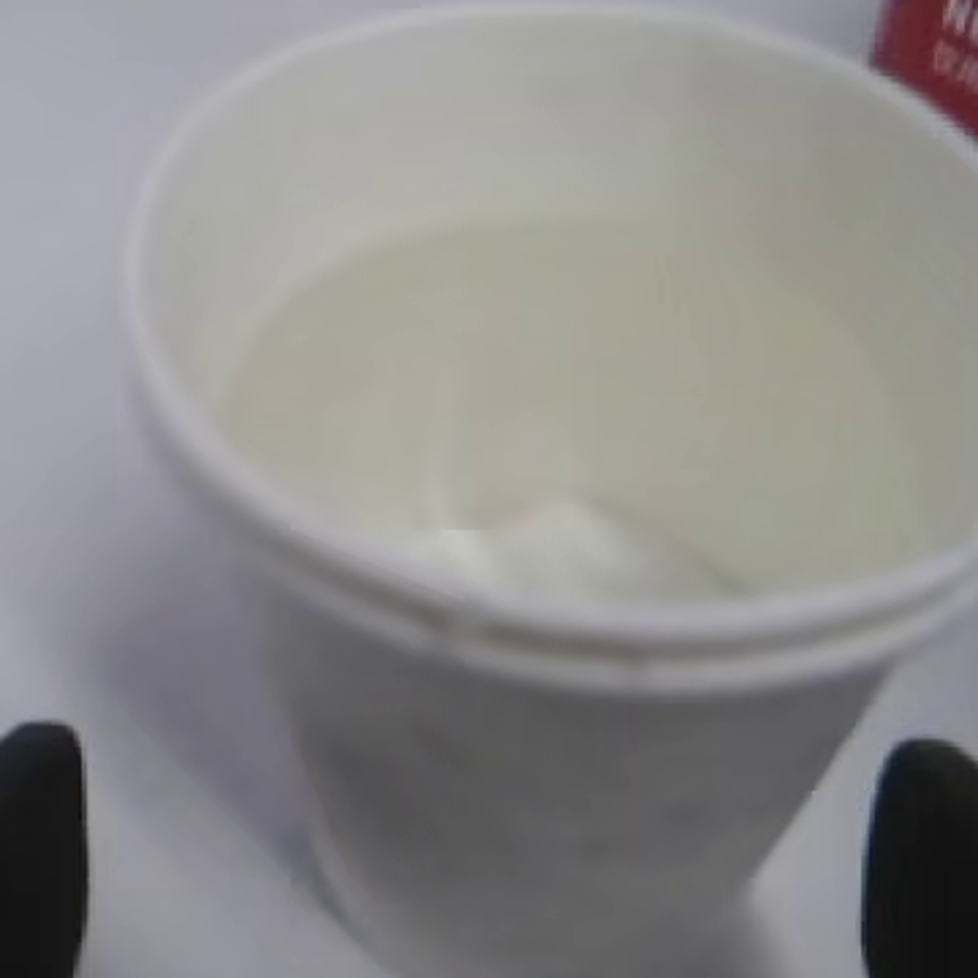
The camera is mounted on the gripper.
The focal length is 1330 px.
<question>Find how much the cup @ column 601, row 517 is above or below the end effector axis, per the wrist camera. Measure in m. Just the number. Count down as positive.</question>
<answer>-0.001</answer>
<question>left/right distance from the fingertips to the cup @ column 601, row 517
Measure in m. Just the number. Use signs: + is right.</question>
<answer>+0.015</answer>
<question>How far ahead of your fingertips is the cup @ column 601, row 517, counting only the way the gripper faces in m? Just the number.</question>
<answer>0.059</answer>
